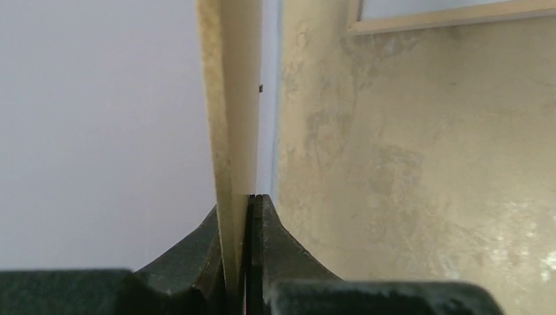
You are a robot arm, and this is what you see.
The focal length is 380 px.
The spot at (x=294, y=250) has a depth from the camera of 9.2 cm.
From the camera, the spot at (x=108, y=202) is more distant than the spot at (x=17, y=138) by 8.1 cm.
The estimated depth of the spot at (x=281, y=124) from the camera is 71.0 cm.
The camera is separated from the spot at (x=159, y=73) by 59.6 cm.
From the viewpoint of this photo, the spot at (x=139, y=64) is 57.4 cm away.
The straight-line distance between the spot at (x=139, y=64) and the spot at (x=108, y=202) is 21.5 cm.
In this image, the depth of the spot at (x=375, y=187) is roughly 55.3 cm.
